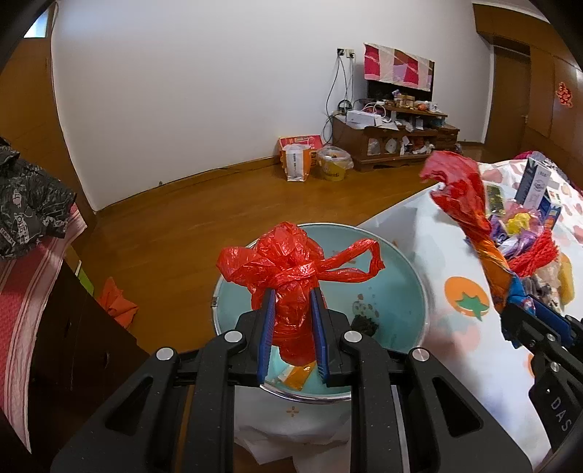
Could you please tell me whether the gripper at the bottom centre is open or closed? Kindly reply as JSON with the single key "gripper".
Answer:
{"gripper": "closed"}
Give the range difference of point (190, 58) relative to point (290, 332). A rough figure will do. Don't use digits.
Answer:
One hundred three centimetres.
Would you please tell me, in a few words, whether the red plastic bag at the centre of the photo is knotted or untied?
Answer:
It is knotted.
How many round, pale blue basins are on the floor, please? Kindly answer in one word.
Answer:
One
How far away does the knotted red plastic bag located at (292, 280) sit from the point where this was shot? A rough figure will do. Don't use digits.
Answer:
Twelve centimetres.
